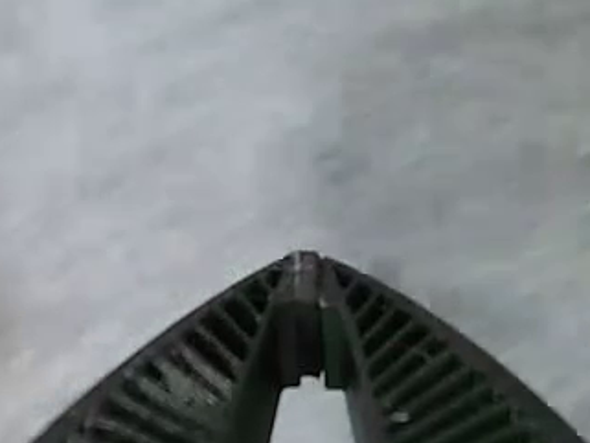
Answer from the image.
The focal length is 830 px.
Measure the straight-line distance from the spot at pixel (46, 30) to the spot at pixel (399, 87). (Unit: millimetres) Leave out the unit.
57

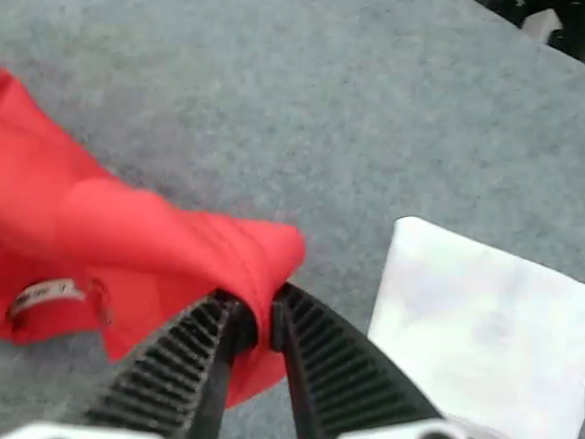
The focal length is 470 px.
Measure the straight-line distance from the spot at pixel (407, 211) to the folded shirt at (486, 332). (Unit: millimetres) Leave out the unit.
106

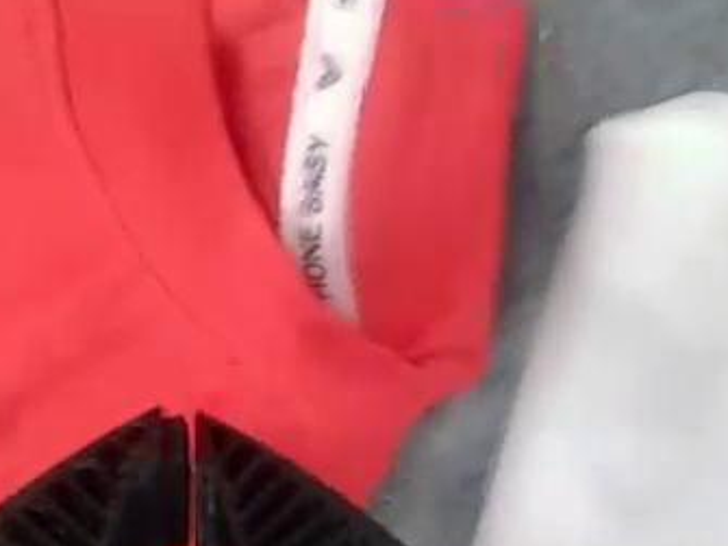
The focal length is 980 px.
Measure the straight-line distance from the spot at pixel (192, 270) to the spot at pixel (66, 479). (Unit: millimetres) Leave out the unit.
50

